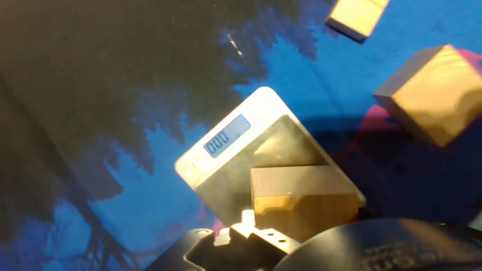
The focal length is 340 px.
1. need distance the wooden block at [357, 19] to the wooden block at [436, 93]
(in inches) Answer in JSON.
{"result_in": 2.9}
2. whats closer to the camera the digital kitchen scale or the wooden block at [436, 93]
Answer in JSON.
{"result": "wooden block"}
